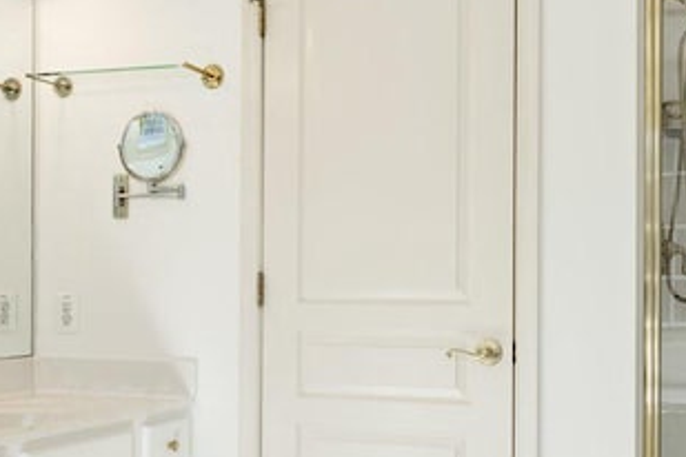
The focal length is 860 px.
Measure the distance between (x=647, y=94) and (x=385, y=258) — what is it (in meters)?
0.83

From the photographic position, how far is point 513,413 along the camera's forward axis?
217 centimetres

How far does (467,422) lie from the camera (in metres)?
2.23

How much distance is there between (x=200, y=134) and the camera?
104 inches

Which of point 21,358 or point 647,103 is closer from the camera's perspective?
point 647,103

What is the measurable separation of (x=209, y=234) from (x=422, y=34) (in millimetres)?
846

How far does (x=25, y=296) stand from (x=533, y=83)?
1.67m

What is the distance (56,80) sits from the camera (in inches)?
112

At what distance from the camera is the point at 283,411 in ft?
8.09

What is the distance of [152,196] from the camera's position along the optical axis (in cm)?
268

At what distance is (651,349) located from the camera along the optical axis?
217 cm

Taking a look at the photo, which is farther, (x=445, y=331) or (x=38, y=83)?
(x=38, y=83)

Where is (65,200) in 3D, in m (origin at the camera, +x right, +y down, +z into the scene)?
(-0.85, -0.08, 2.81)

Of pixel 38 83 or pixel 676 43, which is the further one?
pixel 38 83

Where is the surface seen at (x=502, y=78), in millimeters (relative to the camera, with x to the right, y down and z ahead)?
(423, -392, 2261)

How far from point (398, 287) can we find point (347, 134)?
0.45 metres

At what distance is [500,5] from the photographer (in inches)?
89.7

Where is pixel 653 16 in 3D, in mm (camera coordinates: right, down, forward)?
(827, -563, 2254)

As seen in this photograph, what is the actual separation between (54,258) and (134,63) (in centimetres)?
65

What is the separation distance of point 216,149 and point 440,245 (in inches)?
29.6

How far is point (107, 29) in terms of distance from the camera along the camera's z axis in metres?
2.80
